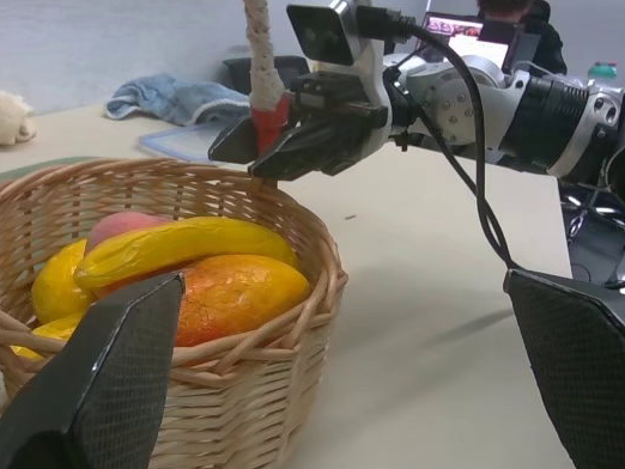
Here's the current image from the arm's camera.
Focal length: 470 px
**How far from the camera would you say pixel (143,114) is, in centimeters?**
Around 90.0 centimeters

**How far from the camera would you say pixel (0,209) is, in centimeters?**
Around 26.3 centimeters

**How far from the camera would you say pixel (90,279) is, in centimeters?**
Around 23.2 centimeters

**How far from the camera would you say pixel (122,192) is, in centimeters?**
Around 32.8 centimeters

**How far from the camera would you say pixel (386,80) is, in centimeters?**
Around 33.6 centimeters

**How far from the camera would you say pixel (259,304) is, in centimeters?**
Around 22.8 centimeters

